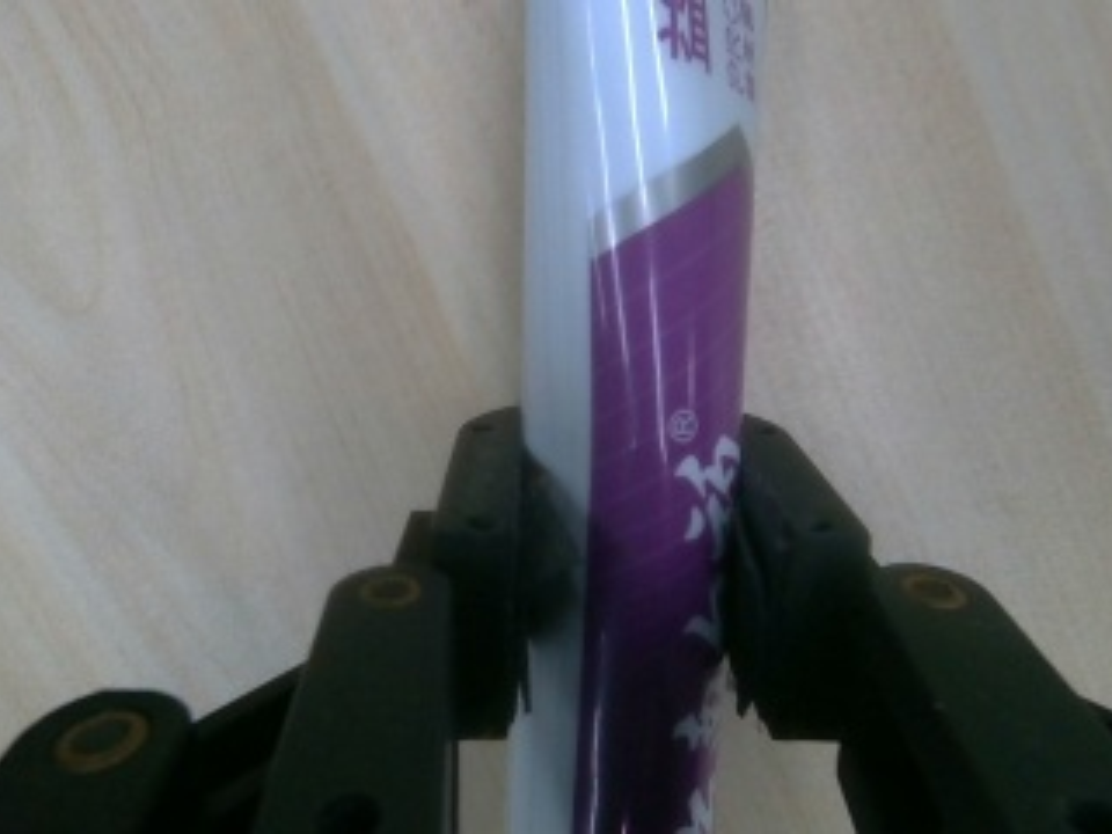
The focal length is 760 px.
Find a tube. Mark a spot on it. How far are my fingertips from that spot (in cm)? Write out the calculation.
Where the fingertips would meet: at (604, 460), depth ≈ 11.2 cm
Tube: at (641, 71), depth ≈ 7.2 cm
Forward = object depth − fingertip depth = 7.2 − 11.2 = -4.0 cm
Right of the fingertips ≈ 0.0 cm
Down from the fingertips ≈ -3.9 cm
Straight-line distance = √(forward² + right² + down²) = √((-4.0)² + 0.0² + (-3.9)²) = 5.6 cm
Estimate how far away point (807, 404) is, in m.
0.115
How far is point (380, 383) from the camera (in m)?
0.115
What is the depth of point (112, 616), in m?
0.120
